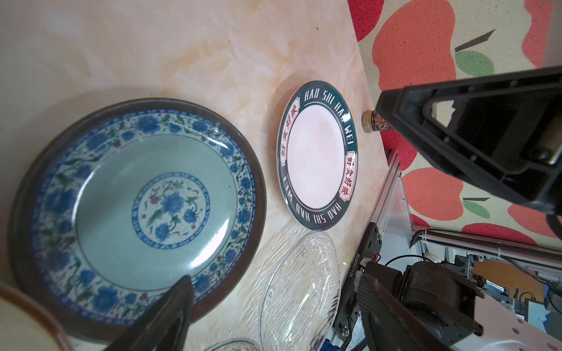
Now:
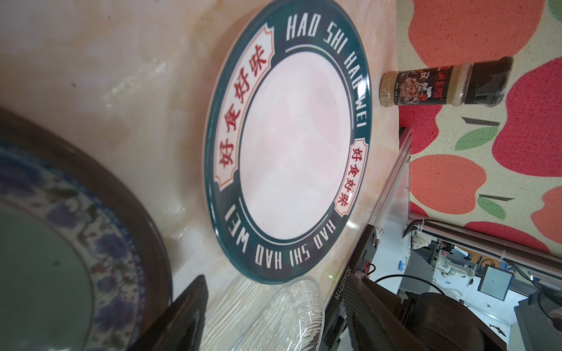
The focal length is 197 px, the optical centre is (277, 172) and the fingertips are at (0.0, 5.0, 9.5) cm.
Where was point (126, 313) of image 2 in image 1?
[247, 216]
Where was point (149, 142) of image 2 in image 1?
[254, 145]
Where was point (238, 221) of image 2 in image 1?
[287, 185]
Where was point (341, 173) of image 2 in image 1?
[341, 173]
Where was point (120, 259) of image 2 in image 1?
[247, 189]
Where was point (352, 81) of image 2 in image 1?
[340, 117]
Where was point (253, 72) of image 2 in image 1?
[292, 115]
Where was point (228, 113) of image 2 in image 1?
[284, 132]
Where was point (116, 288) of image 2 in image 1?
[244, 203]
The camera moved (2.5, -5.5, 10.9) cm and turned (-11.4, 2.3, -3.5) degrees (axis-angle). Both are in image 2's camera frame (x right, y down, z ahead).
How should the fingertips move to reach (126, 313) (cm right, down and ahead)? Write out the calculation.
In image 1: (247, 216)
Lens distortion: small
Without the rotation = (247, 216) rotated by (11.4, -2.3, 3.5) degrees = (238, 174)
Parallax in y = 174 − 313 = -139 px
Pixels from centre = 174 − 172 = 2 px
Depth = (focal length × move down − pixels from centre × move ahead) ÷ parallax = (197 × (-5.5) − 2 × 10.9) ÷ (-139) = (-1083.5 − 21.8) ÷ (-139) = -1105.3 ÷ (-139) = 8.0 cm
Right of the camera ≈ -6.2 cm
Down from the camera ≈ 5.4 cm
From the fingertips = (right, down, depth) − fingertips = (-6.2, 5.4, 8.0) − (0.0, 5.0, 9.5) = (-6.2, 0.4, -1.5) cm
Is that point where the fingertips would close? no
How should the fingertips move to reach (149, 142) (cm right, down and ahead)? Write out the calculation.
In image 1: (254, 145)
Lens distortion: small
Without the rotation = (254, 145) rotated by (11.4, -2.3, 3.5) degrees = (248, 101)
Parallax in x = 248 − 149 = 99 px
Pixels from centre = 248 − 277 = -29 px
Depth = (focal length × move right − pixels from centre × move ahead) ÷ parallax = (197 × 2.5 − (-29) × 10.9) ÷ 99 = (492.5 − (-316.1)) ÷ 99 = 808.6 ÷ 99 = 8.2 cm
Right of the camera = (x − centre x) × depth ÷ focal length = (149 − 277) × 8.2 ÷ 197 = -5.3 cm
Down from the camera = (y − centre y) × depth ÷ focal length = (142 − 172) × 8.2 ÷ 197 = -1.2 cm
From the fingertips = (right, down, depth) − fingertips = (-5.3, -1.2, 8.2) − (0.0, 5.0, 9.5) = (-5.3, -6.2, -1.3) cm
Is that point where the fingertips would close? no
